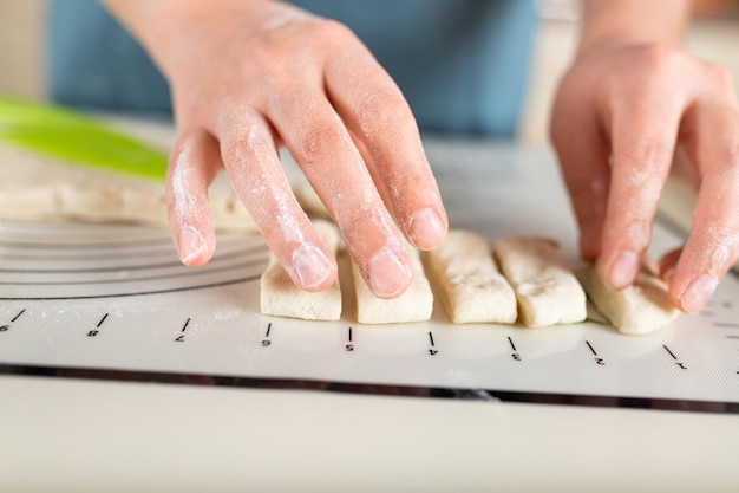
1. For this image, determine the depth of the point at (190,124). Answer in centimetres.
36.4cm.
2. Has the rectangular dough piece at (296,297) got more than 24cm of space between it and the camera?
Yes.
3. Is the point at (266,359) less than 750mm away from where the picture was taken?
Yes.
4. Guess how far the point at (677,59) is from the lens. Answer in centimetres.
37.2cm.
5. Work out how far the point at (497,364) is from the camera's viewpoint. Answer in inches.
12.1in.
